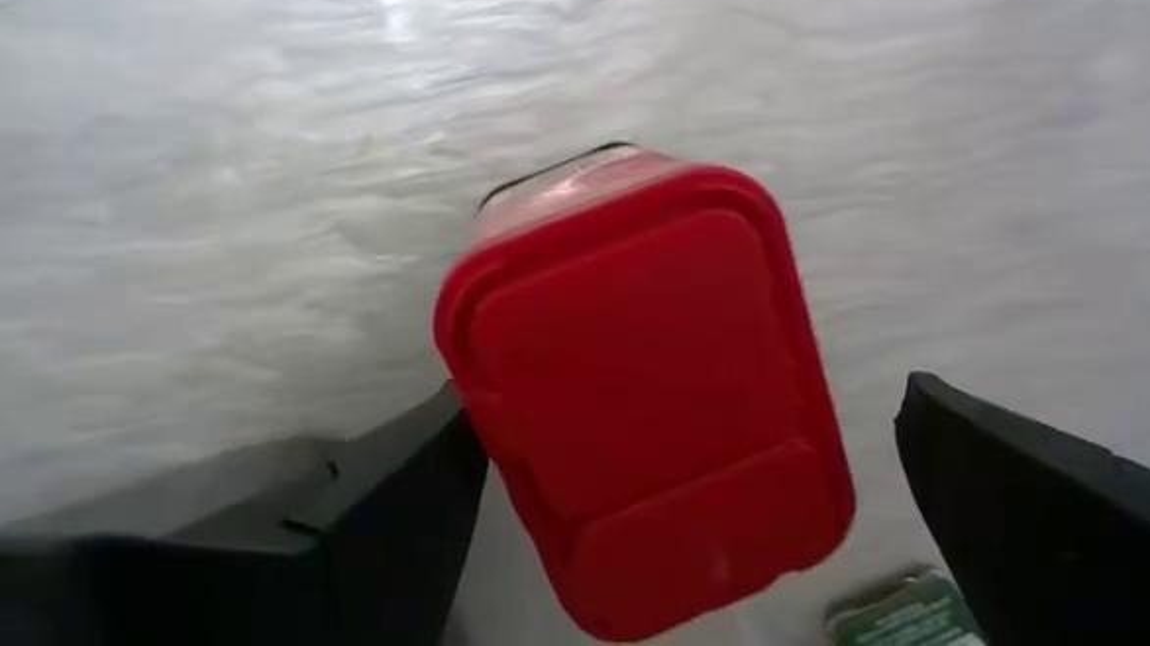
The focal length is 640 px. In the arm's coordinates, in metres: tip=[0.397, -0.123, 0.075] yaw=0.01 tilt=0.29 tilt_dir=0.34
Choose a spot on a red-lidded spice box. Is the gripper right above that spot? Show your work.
Red-lidded spice box: pixel (648, 401)
Where the gripper would land: (692, 409)
Offset right in the picture ≈ -0.014 m
Offset up in the picture ≈ 0.012 m
Picture right, in the arm's axes = (cos(yaw), sin(yaw)) = (cos(0.01), sin(0.01)) = (1.000, 0.010)
Picture up, in the arm's axes = (-sin(yaw), cos(yaw)) = (-0.010, 1.000)
Move = offset right × picture right + offset up × picture up = -0.014 × (1.000, 0.010) + 0.012 × (-0.010, 1.000) = (-0.014, 0.012) m
New position = tip + move = (0.397, -0.123) + (-0.014, 0.012) = (0.383, -0.111) m
Length of the move = √((-0.014)² + 0.012²) = 0.018 m
Lined up (within 0.02 m)? 0.018 < 0.02, so yes
